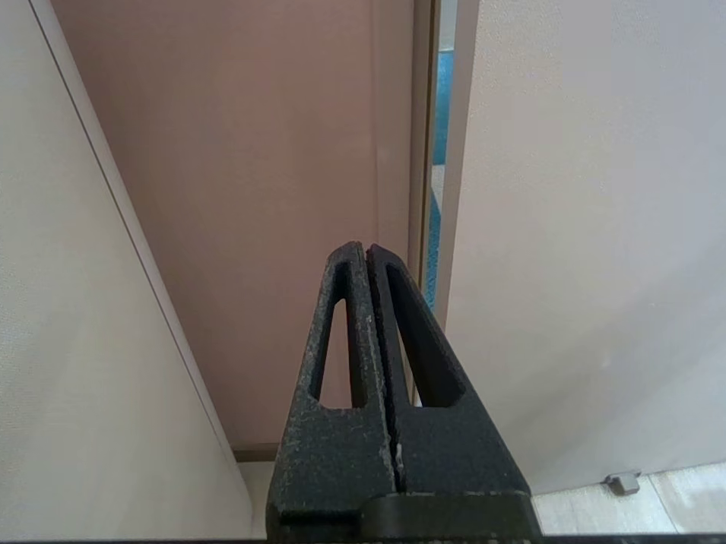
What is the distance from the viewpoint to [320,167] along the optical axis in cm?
56.8

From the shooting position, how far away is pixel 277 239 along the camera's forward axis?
2.049ft

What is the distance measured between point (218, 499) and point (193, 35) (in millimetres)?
595

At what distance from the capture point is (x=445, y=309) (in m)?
0.531

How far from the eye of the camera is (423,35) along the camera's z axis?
478 mm

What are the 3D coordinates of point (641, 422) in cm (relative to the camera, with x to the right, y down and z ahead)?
(39.0, 21.3, 72.5)

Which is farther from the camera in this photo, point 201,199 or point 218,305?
point 218,305

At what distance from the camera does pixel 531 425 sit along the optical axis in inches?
27.18

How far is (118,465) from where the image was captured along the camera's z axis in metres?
0.413

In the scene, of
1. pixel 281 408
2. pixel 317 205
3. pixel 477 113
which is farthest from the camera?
pixel 281 408

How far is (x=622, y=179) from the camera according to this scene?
45.5 cm

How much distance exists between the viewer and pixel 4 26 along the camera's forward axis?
31.5 centimetres

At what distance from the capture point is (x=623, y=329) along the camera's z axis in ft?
1.927

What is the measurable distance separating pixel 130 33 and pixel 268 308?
1.249ft

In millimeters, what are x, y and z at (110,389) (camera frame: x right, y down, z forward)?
(-220, 102, 410)

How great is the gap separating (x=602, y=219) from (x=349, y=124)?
0.268 m

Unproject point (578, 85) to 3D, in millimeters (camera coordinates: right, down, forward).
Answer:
(164, -143, 394)

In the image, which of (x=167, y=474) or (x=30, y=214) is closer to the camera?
(x=30, y=214)

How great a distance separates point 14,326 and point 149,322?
20.7cm

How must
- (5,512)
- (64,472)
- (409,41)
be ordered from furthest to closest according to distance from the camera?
1. (409,41)
2. (64,472)
3. (5,512)

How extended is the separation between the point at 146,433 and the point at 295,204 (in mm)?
303

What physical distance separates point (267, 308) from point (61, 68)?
0.402 meters
